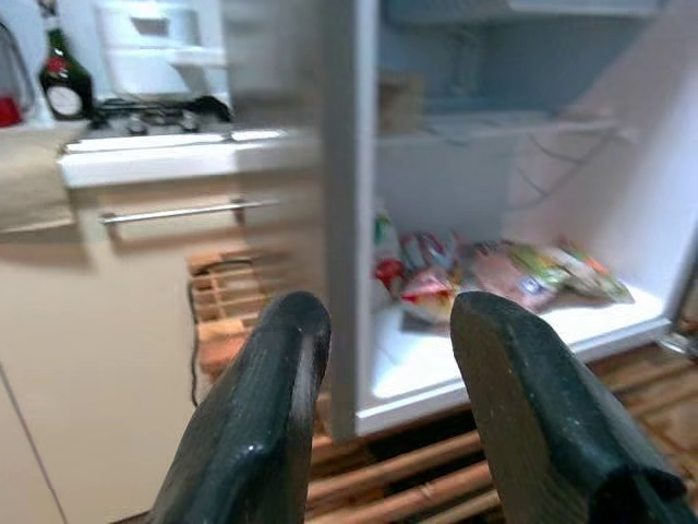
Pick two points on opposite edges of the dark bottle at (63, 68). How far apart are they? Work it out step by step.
Real size ≈ 8.6 cm
Edge pixels: (39, 78), (79, 63)
Apparent size = sqrt((79 - 39)^2 + (78 - 63)^2) = 43 px
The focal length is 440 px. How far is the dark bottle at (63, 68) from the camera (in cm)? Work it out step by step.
Distance from the camera = focal length * real size / apparent size = 440 * 8.6 / 43 = 88.0 cm
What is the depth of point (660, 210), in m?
0.439
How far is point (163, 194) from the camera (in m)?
0.636
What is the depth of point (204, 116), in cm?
75.3
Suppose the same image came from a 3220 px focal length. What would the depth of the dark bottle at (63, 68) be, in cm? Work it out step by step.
Distance from the camera = focal length * real size / apparent size = 3220 * 8.6 / 43 = 644.0 cm
